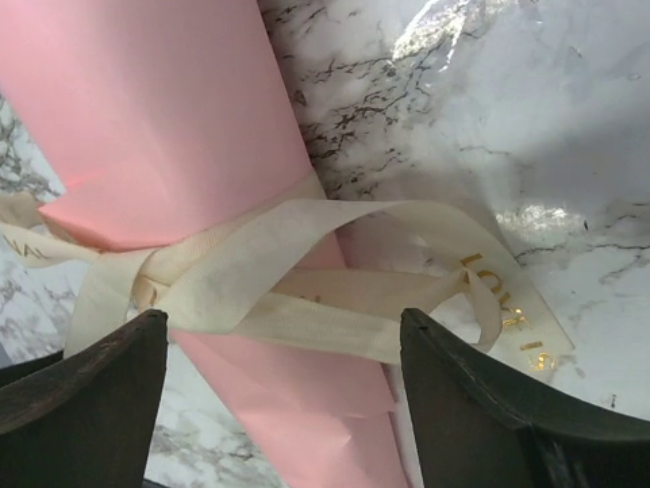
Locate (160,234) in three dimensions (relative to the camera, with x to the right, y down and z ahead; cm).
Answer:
(-5.6, -0.3, 17.8)

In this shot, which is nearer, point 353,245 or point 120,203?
point 120,203

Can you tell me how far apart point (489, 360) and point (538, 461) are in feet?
0.144

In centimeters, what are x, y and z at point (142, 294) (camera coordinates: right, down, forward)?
(-6.6, 1.8, 19.0)

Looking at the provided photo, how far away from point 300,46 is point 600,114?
4.11 inches

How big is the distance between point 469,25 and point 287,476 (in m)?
0.208

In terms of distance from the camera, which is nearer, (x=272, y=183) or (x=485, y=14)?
(x=485, y=14)

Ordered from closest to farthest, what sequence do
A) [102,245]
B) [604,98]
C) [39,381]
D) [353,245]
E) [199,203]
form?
[39,381] → [604,98] → [199,203] → [102,245] → [353,245]

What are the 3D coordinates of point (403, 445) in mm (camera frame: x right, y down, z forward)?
(37, 96, 252)

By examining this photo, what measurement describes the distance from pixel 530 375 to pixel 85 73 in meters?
0.183

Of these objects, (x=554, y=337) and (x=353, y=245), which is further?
(x=353, y=245)

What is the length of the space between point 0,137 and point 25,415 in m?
0.384

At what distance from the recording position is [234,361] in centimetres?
20.9

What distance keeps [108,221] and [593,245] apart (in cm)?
16.0

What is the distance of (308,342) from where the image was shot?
183mm

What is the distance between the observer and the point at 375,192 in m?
0.206

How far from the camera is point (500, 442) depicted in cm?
7.3

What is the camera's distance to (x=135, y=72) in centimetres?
15.5

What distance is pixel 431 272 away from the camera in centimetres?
20.5

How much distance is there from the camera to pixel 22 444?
0.070m

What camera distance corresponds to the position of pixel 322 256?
0.200 m

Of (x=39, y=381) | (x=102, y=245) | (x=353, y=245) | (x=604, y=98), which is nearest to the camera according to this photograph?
(x=39, y=381)

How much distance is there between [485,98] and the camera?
166mm
